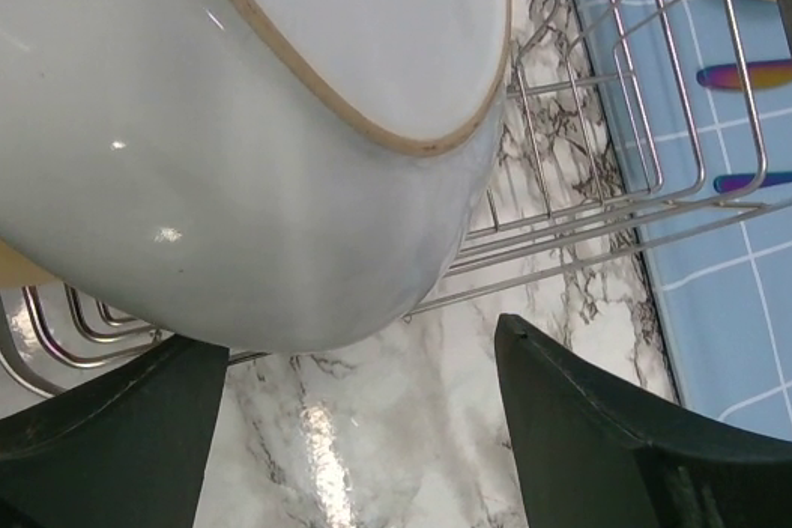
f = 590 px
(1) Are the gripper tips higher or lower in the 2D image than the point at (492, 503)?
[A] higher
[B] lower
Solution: A
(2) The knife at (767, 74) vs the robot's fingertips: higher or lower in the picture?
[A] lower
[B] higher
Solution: B
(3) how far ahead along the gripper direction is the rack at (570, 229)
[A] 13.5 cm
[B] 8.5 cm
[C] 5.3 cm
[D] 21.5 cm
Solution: A
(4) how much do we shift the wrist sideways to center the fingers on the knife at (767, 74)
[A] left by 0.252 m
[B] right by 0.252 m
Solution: B
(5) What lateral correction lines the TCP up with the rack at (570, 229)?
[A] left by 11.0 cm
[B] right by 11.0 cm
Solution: B
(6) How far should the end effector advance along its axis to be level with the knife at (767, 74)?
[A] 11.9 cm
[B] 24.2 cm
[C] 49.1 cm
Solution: B
